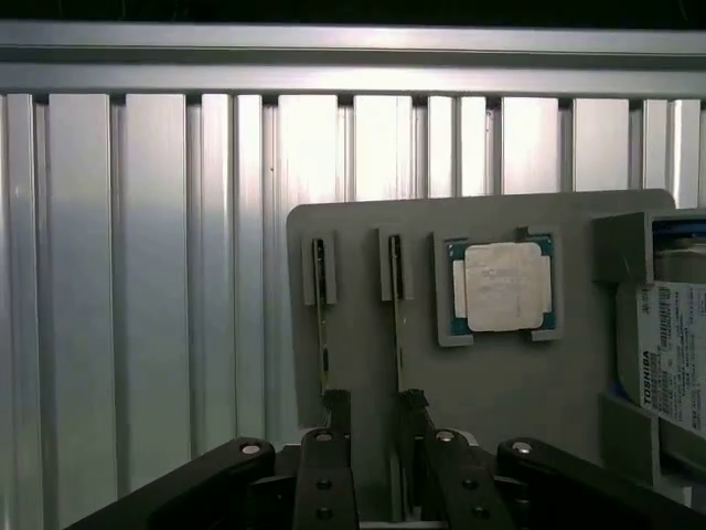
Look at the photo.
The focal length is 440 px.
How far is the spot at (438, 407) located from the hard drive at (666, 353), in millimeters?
106
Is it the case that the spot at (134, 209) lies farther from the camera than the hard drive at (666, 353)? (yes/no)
Yes.
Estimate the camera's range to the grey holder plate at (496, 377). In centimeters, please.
22.8
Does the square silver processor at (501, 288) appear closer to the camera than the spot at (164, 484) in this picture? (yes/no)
No.
